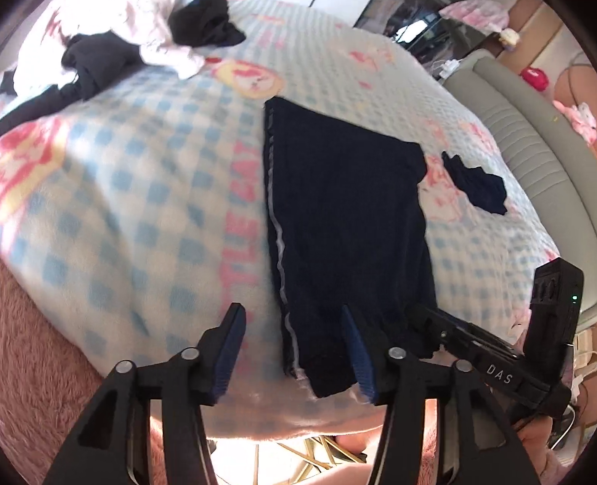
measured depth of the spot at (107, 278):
0.099 m
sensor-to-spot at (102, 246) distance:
0.103 m
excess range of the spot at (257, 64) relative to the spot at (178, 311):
0.193 m
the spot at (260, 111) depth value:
0.232 m
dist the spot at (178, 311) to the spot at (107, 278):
0.048 m
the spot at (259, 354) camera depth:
0.128 m
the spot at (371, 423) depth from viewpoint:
0.170 m
